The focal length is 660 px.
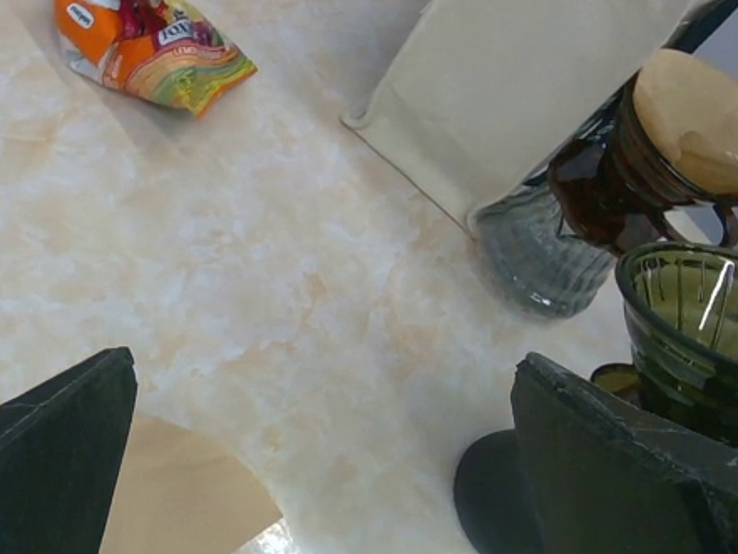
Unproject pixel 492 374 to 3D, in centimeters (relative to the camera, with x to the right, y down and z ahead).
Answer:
(8.8, 7.0, 47.9)

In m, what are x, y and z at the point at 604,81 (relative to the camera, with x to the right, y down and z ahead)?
(0.145, -0.121, 0.417)

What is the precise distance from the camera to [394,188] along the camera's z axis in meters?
0.526

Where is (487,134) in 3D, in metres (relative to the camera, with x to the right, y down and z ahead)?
(0.086, -0.103, 0.486)

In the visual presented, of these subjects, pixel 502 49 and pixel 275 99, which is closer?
pixel 502 49

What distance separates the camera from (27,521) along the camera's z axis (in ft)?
0.306

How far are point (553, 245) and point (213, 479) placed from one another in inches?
11.23

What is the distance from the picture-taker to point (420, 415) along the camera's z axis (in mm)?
434

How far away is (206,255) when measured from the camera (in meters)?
0.421

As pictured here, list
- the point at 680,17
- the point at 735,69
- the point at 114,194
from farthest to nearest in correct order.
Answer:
the point at 735,69 → the point at 114,194 → the point at 680,17

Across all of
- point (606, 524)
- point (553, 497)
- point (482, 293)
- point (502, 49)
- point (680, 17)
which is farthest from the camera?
point (482, 293)

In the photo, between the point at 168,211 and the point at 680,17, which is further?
the point at 168,211

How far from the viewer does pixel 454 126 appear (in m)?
0.497

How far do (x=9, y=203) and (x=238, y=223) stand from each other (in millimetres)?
144

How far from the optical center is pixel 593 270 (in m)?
0.482

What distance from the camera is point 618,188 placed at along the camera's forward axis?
433 mm

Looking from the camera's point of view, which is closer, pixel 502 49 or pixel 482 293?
pixel 502 49

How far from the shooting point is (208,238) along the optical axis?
0.427 metres

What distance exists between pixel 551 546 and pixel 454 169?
1.380ft

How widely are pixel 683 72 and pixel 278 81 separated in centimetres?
29.0

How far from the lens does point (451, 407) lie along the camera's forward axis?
0.449 meters

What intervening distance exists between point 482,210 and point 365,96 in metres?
0.143

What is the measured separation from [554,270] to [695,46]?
173mm
